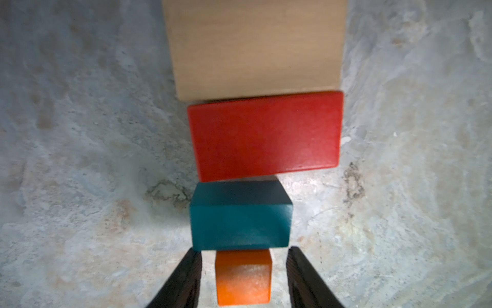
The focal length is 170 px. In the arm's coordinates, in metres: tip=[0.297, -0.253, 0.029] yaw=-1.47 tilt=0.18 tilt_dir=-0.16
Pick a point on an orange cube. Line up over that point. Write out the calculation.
Orange cube: at (243, 267)
Where the gripper would land: (242, 254)
Offset right in the image ≈ 0.000 m
Offset up in the image ≈ 0.003 m
Image right, in the arm's axes = (cos(yaw), sin(yaw)) = (cos(-1.47), sin(-1.47)) = (0.101, -0.995)
Image up, in the arm's axes = (-sin(yaw), cos(yaw)) = (0.995, 0.101)
Move = offset right · image right + offset up · image up = 0.000 · (0.101, -0.995) + 0.003 · (0.995, 0.101) = (0.003, 0.000) m
Target = tip + move = (0.297, -0.253) + (0.003, 0.000) = (0.300, -0.253) m
Length of the move = √(0.003² + 0.000²) = 0.003 m
Lined up before the move (within 0.02 m)? 0.003 < 0.02, so yes
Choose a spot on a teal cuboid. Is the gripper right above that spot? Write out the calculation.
Teal cuboid: at (239, 213)
Where the gripper would land: (242, 254)
Offset right in the image ≈ -0.001 m
Offset up in the image ≈ 0.028 m
Image right, in the arm's axes = (cos(yaw), sin(yaw)) = (cos(-1.47), sin(-1.47)) = (0.101, -0.995)
Image up, in the arm's axes = (-sin(yaw), cos(yaw)) = (0.995, 0.101)
Move = offset right · image right + offset up · image up = -0.001 · (0.101, -0.995) + 0.028 · (0.995, 0.101) = (0.028, 0.004) m
Target = tip + move = (0.297, -0.253) + (0.028, 0.004) = (0.325, -0.249) m
Length of the move = √(0.028² + 0.004²) = 0.028 m
Lined up (within 0.02 m)? 0.028 ≥ 0.02, so no
